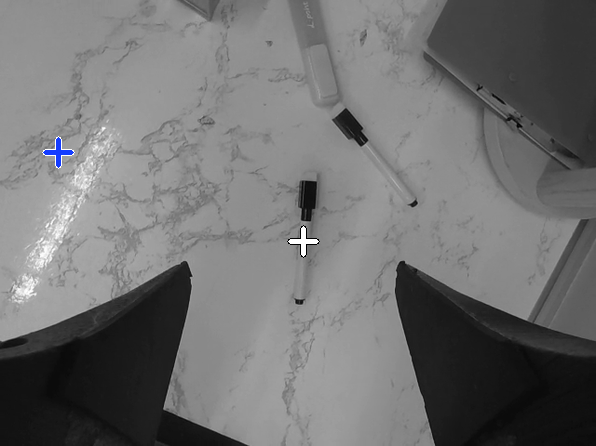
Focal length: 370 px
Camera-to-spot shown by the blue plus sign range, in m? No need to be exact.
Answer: About 0.28m
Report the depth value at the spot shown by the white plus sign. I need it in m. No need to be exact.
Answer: About 0.31m
